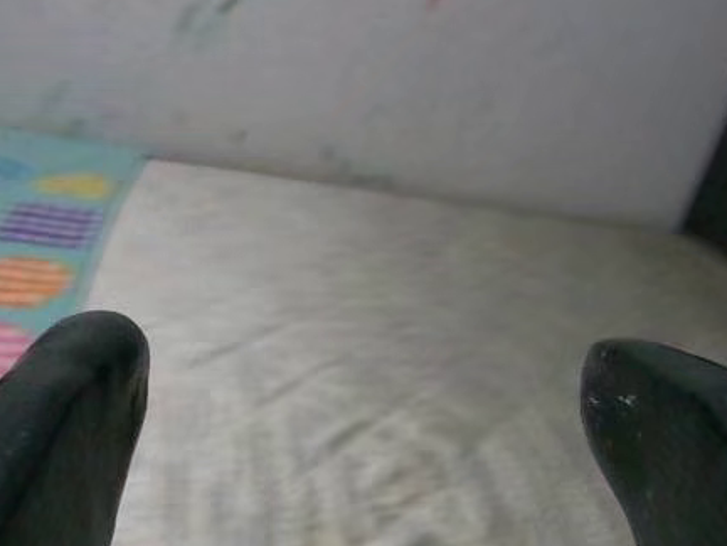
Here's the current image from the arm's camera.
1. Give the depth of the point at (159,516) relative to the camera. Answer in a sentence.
The image puts the point at (159,516) at a depth of 54.0 centimetres.
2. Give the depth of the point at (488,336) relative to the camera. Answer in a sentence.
The image puts the point at (488,336) at a depth of 94.9 centimetres.
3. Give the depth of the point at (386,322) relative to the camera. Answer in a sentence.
The image puts the point at (386,322) at a depth of 92.0 centimetres.
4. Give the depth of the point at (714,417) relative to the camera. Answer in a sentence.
The image puts the point at (714,417) at a depth of 7.3 centimetres.
